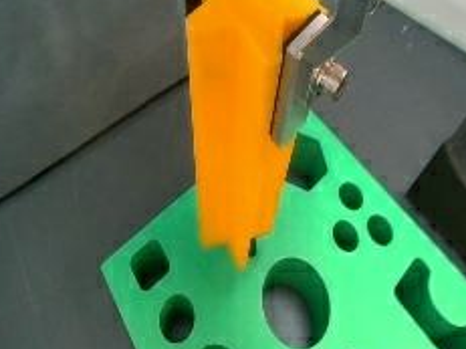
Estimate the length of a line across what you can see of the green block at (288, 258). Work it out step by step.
True size ~ 27.6 cm
Edges: (111, 258), (444, 258)
Size in the image = 444 - 111 = 333 px
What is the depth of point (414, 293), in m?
0.268
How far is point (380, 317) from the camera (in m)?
0.239
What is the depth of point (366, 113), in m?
0.400
